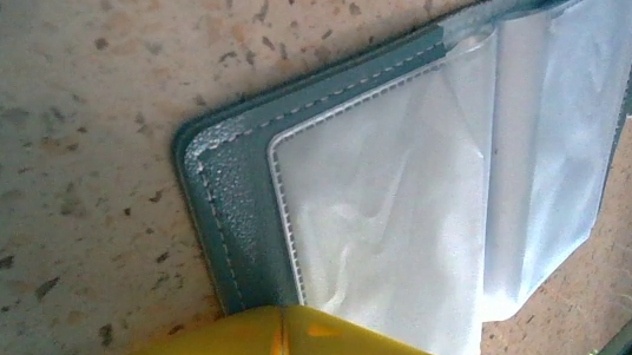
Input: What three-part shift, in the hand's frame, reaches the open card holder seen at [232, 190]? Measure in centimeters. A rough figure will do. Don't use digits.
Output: One centimetre to the left; three centimetres up; zero centimetres back
